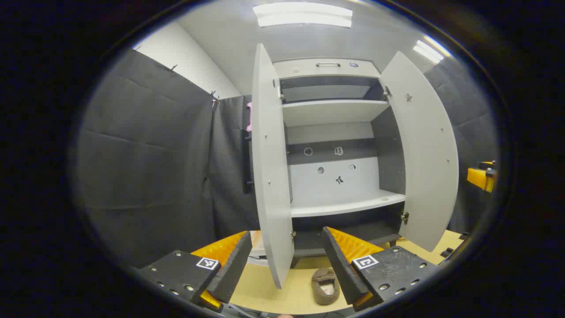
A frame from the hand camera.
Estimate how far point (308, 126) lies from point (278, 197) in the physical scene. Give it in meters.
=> 0.617 m
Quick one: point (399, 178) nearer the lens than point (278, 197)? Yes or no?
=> no
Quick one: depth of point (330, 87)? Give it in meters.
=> 0.625 m
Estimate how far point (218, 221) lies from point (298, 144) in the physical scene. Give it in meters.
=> 1.012 m
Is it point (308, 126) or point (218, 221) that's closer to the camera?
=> point (308, 126)
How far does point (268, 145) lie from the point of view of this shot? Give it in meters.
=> 0.285 m
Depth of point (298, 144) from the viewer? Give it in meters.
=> 0.811 m
